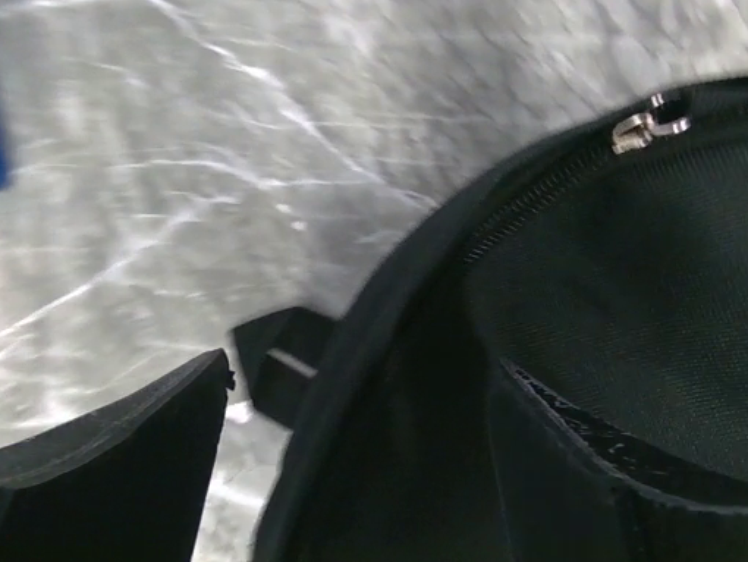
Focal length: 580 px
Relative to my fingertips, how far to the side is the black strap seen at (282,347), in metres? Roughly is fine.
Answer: 0.04 left
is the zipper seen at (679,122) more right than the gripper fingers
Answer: Yes
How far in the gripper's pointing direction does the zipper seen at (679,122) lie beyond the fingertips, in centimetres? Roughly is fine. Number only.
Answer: 3
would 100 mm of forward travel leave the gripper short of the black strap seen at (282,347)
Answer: No
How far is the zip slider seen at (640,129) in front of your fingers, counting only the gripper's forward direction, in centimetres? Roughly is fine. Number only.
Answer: 3
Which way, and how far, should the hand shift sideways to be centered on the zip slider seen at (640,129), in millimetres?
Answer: 63 right
